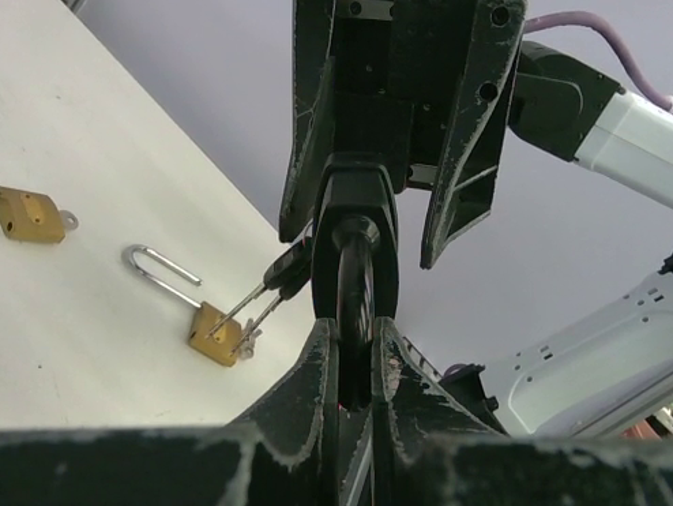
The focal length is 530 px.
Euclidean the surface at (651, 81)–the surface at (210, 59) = 60.8 centimeters
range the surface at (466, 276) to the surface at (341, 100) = 56.1 centimeters
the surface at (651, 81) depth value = 65.8 centimeters
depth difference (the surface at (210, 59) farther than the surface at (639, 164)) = 44.3 centimeters
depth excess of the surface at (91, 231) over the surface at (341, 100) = 21.9 centimeters
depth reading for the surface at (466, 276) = 77.9 centimeters
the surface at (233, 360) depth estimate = 48.3 centimeters
